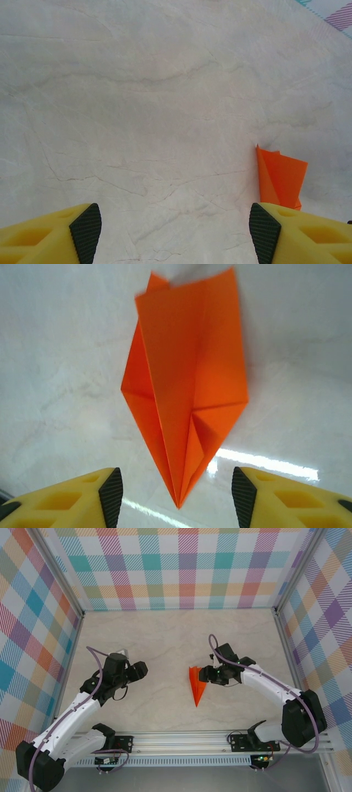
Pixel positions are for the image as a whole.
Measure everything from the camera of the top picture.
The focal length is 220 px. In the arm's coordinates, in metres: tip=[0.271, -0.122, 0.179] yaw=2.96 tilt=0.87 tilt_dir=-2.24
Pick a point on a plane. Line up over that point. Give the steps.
Plane: at (280, 175)
Where the gripper would land: (100, 204)
Offset right in the image ~ 0.248 m
Offset up in the image ~ 0.036 m
Image right, in the arm's axes = (cos(yaw), sin(yaw)) = (cos(2.96), sin(2.96)) = (-0.984, 0.181)
Image up, in the arm's axes = (-sin(yaw), cos(yaw)) = (-0.181, -0.984)
Move = offset right * image right + offset up * image up = 0.248 * (-0.984, 0.181) + 0.036 * (-0.181, -0.984) = (-0.251, 0.009) m
Goal = tip + move = (0.271, -0.122) + (-0.251, 0.009) = (0.020, -0.113) m
Distance to move = sqrt((-0.251)**2 + 0.009**2) = 0.251 m
Already lined up (within 0.02 m)? 0.251 >= 0.02, so no
